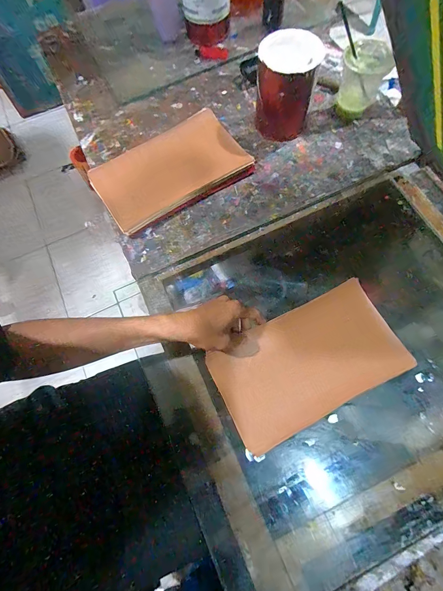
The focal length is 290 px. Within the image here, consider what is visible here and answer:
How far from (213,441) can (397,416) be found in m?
0.274

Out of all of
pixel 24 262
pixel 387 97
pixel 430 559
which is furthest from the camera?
pixel 24 262

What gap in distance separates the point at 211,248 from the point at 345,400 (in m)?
0.329

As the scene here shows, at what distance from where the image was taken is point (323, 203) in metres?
0.555

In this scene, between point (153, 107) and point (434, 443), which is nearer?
point (434, 443)

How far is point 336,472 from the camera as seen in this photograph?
0.401 metres

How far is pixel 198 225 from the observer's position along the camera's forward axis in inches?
21.55

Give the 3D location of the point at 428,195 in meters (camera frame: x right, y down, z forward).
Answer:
(0.391, -0.188, 0.552)

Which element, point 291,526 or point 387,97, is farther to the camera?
point 387,97

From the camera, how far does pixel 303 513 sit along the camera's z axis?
1.266ft

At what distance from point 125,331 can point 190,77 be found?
617 mm

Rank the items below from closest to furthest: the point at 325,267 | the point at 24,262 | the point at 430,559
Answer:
1. the point at 430,559
2. the point at 325,267
3. the point at 24,262

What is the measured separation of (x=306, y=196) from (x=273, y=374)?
341 millimetres

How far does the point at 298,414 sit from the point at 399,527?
18.7 centimetres

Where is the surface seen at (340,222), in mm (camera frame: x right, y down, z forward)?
(221, -135, 546)

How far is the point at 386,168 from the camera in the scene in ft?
1.880

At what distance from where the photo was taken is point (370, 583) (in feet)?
1.162

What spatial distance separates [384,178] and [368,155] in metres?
0.058

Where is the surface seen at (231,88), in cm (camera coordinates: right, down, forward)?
(2.3, -46.0, 66.3)

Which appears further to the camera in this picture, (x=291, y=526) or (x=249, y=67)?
(x=249, y=67)

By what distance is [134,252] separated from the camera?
0.535 m

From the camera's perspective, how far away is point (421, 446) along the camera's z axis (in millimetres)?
407

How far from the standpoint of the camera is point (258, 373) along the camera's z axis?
442 mm
